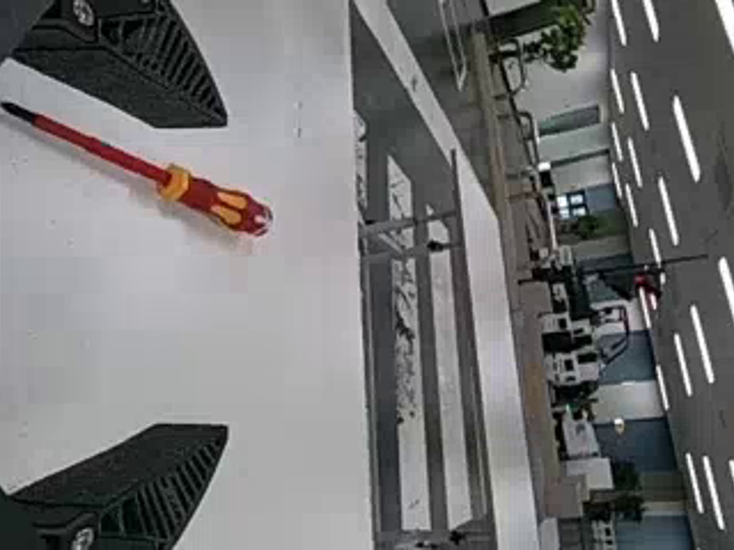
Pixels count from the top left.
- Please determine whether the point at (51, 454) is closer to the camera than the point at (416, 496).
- Yes
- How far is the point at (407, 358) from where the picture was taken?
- Approximately 2.8 m.
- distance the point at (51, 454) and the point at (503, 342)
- ~1.4 m
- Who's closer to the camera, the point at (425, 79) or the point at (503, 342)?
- Looks like the point at (503, 342).
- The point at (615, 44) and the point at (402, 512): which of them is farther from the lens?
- The more distant is the point at (615, 44).
